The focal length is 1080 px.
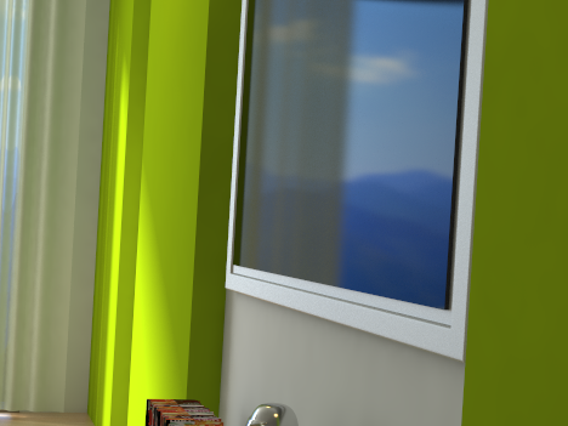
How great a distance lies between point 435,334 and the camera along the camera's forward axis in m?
1.70

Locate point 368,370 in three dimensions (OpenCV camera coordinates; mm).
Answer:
(161, 301, 2048)

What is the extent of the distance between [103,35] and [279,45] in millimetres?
3077

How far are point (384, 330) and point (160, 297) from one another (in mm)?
1856

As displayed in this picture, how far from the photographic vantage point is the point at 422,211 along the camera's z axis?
177cm

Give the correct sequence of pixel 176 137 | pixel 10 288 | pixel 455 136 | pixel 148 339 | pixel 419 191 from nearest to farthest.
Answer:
pixel 455 136, pixel 419 191, pixel 176 137, pixel 148 339, pixel 10 288

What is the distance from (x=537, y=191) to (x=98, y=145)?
4.46 meters

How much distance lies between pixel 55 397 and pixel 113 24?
1888 mm

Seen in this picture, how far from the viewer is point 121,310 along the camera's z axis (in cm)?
470

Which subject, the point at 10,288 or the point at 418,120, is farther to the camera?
the point at 10,288

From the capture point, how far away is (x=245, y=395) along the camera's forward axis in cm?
290

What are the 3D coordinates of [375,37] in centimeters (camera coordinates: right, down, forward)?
(17, -33, 203)

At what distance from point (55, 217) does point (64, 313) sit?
0.48m

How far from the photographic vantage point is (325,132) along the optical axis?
2.28m

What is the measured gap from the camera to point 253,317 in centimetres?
288

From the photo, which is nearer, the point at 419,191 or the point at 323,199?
the point at 419,191

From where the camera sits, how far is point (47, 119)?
534 centimetres

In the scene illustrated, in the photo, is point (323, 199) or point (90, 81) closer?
point (323, 199)

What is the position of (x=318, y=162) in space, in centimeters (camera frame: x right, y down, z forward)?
(7, -11, 232)

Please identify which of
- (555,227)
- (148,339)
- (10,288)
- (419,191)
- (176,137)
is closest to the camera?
(555,227)

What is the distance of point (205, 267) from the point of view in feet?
10.4

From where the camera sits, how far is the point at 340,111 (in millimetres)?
2200
